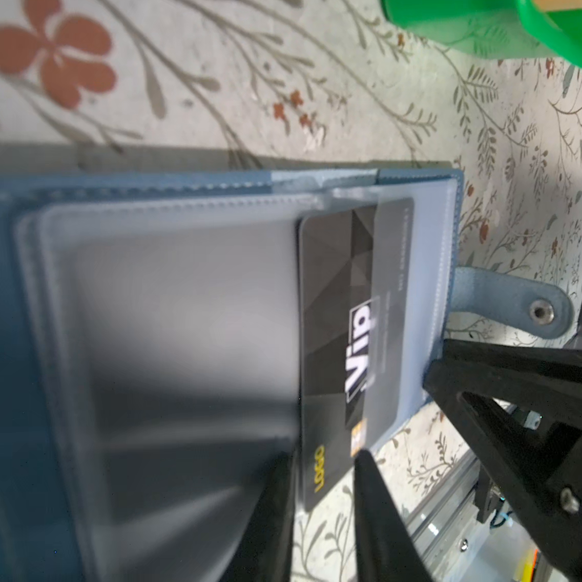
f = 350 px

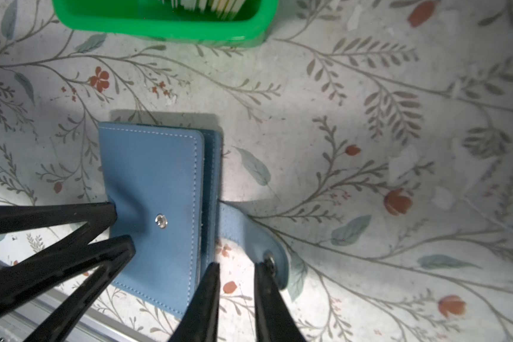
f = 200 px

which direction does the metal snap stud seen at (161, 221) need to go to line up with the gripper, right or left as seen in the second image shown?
right
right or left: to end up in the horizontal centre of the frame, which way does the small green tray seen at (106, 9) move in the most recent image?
right
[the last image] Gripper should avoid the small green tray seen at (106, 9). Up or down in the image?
down
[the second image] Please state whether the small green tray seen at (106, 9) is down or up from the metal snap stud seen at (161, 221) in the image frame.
up
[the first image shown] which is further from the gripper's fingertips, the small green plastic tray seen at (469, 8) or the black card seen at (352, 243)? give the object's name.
the small green plastic tray
